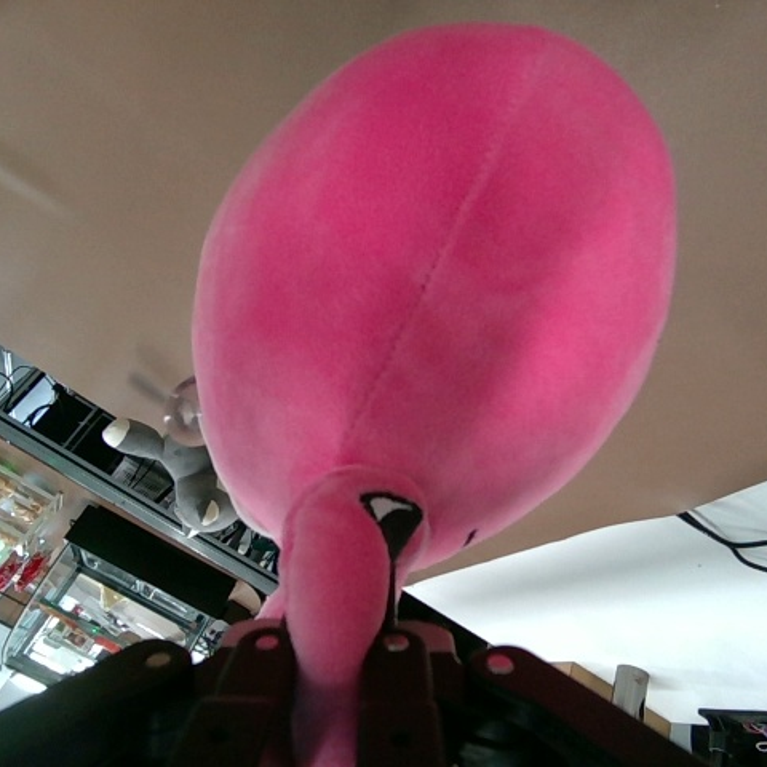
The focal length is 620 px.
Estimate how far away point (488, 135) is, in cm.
17.6
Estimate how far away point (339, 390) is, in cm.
16.5
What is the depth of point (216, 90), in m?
0.523
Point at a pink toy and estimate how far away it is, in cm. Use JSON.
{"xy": [437, 267], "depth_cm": 17.0}
